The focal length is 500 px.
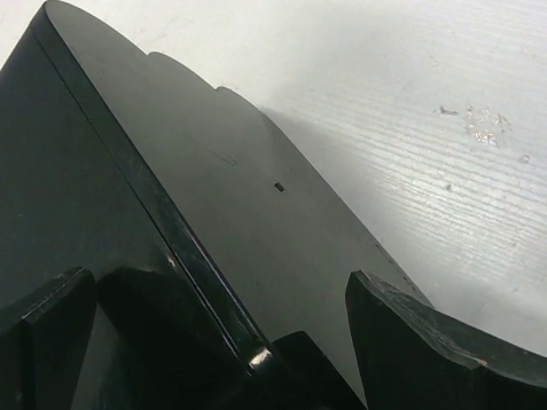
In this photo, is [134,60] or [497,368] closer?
[497,368]

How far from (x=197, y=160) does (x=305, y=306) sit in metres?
0.064

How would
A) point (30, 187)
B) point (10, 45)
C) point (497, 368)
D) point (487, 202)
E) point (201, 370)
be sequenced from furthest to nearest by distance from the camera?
1. point (10, 45)
2. point (487, 202)
3. point (30, 187)
4. point (201, 370)
5. point (497, 368)

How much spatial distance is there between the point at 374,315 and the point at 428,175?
0.178 meters

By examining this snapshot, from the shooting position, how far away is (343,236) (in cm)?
24.3

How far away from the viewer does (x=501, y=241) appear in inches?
10.45

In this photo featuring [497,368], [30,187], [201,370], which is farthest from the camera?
[30,187]

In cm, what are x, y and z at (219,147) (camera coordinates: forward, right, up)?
(20.8, -2.3, 2.4)

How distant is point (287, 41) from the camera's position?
1.110 feet

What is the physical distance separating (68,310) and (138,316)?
2.3 centimetres

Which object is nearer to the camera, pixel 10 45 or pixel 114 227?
pixel 114 227

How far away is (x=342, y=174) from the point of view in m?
0.311

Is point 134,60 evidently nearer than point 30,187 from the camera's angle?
No

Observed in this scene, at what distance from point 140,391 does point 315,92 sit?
0.776 ft

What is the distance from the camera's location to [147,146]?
0.154 metres

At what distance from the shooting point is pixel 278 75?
0.339m

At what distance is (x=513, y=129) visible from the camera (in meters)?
0.268

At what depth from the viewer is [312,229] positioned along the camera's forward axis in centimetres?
21.4

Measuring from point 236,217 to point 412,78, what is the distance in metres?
0.179

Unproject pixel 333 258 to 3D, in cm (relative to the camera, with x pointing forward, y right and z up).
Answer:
(20.6, 2.4, -2.2)

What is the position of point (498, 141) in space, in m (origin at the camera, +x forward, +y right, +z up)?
(0.271, 0.117, 0.033)

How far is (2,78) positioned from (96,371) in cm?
12.0

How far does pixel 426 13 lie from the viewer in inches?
11.64
